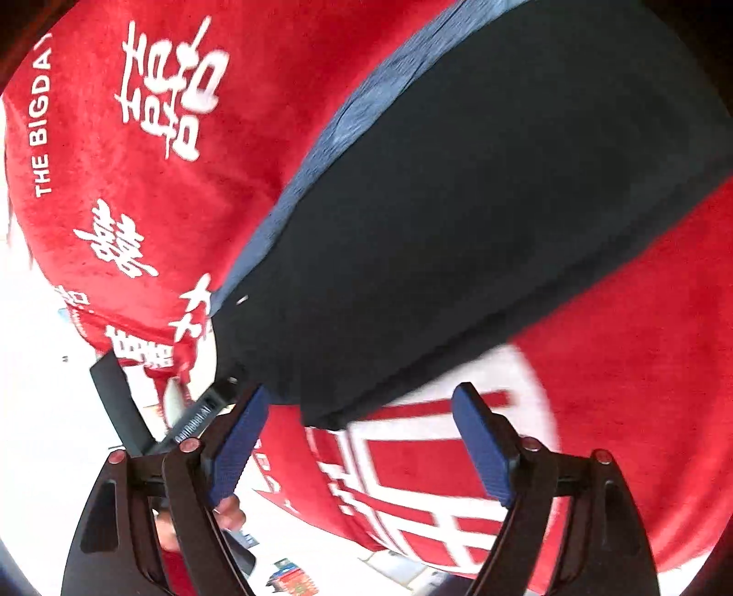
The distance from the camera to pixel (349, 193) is 20.8 centimeters.
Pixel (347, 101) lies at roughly 20.5 centimeters from the camera.
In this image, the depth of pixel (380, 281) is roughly 18.4 centimeters.
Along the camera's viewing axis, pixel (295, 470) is 32.4 centimeters out.
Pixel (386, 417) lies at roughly 18.3 centimeters from the camera.
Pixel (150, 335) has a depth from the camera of 74.3 centimeters.
